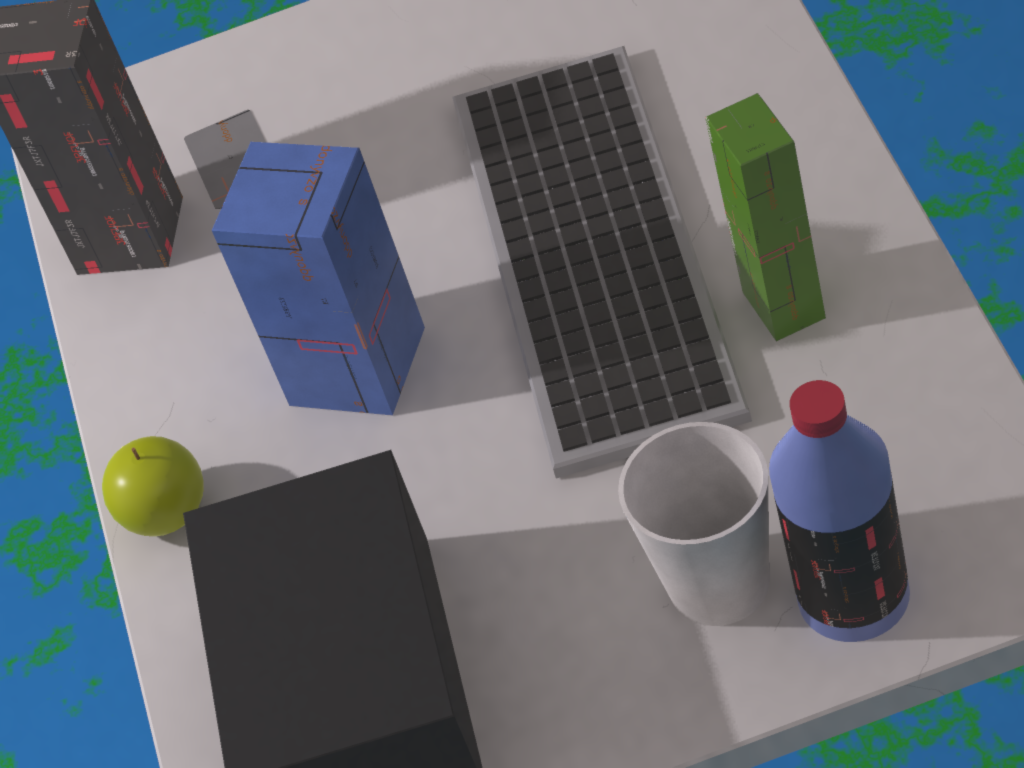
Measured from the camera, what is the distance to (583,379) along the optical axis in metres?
1.67

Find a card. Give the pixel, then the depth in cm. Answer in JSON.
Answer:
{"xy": [222, 152], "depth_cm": 190.0}

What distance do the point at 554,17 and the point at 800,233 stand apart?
0.38 meters

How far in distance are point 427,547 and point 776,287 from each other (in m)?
0.28

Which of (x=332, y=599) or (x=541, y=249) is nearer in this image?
(x=332, y=599)

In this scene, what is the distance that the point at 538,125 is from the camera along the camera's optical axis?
1825 millimetres

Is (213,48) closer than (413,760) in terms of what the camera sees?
No

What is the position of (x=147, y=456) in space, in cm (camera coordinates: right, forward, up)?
(-23.3, 165.0, -4.6)

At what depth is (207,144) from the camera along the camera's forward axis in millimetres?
1908

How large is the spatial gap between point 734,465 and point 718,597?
0.258 feet

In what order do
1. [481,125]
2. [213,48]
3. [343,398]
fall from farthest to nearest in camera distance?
1. [213,48]
2. [481,125]
3. [343,398]

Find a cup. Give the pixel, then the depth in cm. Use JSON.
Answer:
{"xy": [698, 503], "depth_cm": 156.0}

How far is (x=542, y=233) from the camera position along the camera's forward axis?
5.771 feet

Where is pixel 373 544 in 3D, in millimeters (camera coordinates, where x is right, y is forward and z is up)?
(-82, 1521, -95)

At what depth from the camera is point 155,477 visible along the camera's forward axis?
1642mm

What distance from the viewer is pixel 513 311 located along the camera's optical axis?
1.72 meters

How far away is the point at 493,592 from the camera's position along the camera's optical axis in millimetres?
1601

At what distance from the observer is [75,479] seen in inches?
113.04

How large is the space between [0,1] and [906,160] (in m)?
1.26
